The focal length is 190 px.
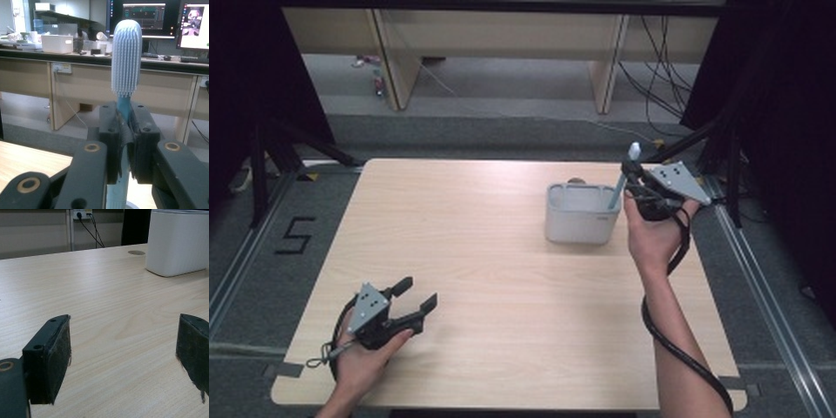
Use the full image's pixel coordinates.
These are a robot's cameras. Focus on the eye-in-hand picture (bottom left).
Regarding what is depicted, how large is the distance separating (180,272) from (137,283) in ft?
0.337

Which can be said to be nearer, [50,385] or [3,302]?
[50,385]

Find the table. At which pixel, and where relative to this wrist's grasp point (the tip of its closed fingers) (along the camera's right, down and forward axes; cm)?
(56, 283), offset (-9.3, -5.8, 20.6)

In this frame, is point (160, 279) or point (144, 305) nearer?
point (144, 305)

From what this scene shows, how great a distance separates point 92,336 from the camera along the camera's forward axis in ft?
0.670

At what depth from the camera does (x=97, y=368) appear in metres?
0.167

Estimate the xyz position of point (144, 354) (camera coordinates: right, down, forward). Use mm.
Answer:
(40, 40, 183)

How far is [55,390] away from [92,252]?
46.2 cm

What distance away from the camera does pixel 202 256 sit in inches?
14.86

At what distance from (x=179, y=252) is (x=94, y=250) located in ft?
0.843

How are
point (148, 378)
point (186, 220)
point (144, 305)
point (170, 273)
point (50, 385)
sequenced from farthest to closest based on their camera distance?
1. point (170, 273)
2. point (186, 220)
3. point (144, 305)
4. point (148, 378)
5. point (50, 385)

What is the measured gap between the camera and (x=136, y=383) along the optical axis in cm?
15.5

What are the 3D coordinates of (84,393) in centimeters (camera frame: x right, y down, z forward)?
(-1.6, 6.2, 14.5)

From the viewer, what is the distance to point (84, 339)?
0.200 meters

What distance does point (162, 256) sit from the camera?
345mm

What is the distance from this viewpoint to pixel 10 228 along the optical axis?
1336mm

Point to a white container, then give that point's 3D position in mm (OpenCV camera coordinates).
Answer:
(182, 241), at (137, -126, 326)

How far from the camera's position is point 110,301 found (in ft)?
0.901

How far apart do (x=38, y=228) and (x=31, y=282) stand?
1.318 meters
